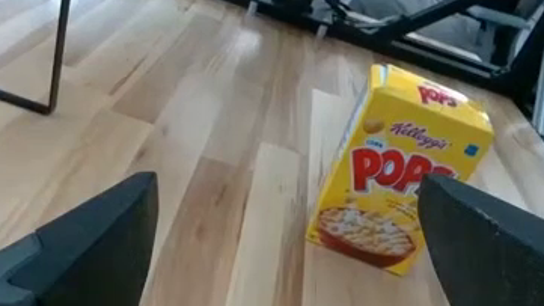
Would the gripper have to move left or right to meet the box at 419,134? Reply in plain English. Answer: Horizontally, the box at 419,134 is offset from the gripper to the right.
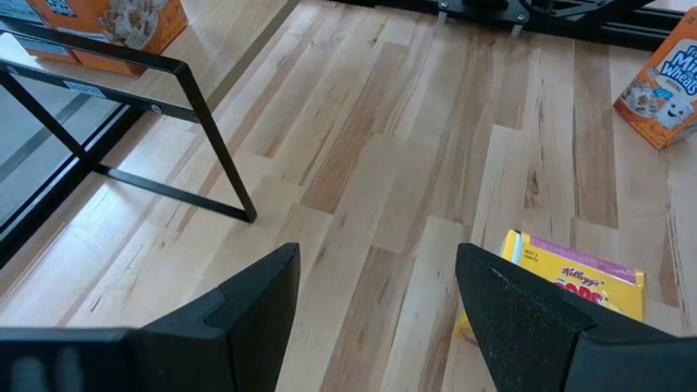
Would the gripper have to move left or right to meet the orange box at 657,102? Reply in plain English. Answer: Horizontally, the orange box at 657,102 is offset from the gripper to the right.
